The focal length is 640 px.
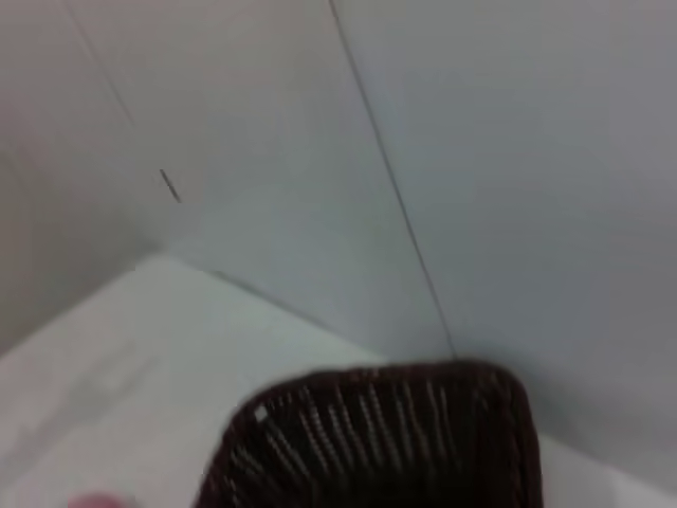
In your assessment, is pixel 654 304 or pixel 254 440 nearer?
pixel 654 304

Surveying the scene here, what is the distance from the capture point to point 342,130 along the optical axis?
0.416m

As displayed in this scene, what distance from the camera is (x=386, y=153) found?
39.7 cm

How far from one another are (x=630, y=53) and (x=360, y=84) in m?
0.162

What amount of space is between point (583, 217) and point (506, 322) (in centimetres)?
12.0

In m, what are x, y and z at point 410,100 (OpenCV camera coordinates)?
(0.036, -0.086, 0.353)

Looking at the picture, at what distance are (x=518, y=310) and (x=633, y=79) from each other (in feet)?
0.594

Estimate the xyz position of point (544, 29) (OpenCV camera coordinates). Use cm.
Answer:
(8.3, -9.5, 27.1)

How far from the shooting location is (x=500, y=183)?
345 mm

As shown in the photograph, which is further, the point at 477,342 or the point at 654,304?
the point at 477,342

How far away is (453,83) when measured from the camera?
325mm

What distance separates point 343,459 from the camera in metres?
0.475

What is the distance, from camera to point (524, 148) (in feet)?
1.044

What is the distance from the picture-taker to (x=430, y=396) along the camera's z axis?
17.26 inches

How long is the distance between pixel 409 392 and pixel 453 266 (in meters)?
0.093

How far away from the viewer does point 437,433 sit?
451 mm

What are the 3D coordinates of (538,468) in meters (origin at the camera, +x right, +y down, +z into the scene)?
(0.107, 0.118, 0.358)

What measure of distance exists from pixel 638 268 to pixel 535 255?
0.195ft

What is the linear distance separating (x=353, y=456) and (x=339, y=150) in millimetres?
223

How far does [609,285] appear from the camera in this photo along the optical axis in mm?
334

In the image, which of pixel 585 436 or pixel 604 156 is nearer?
pixel 604 156
